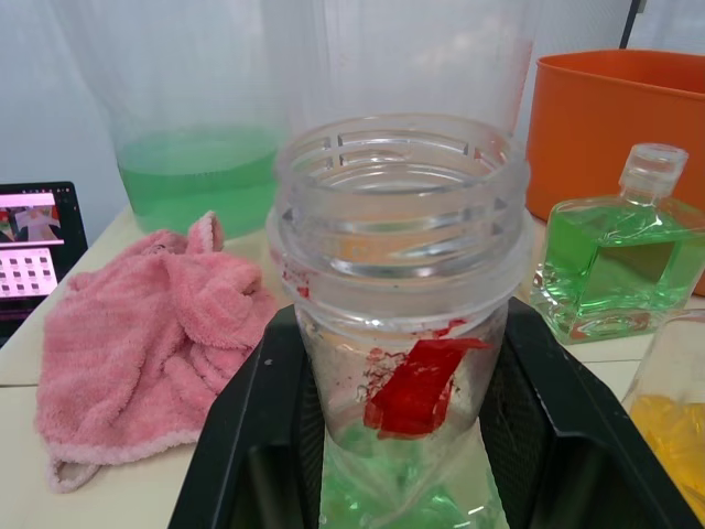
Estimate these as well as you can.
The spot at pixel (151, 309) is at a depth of 0.266 m.
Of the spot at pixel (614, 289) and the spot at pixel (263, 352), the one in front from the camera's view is the spot at pixel (263, 352).
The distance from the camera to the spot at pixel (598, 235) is 0.267 m.
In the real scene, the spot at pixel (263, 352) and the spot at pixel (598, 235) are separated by 0.261 m, point to point.
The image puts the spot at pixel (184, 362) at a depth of 0.256 m.
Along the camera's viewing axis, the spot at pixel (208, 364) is 0.255 m out.
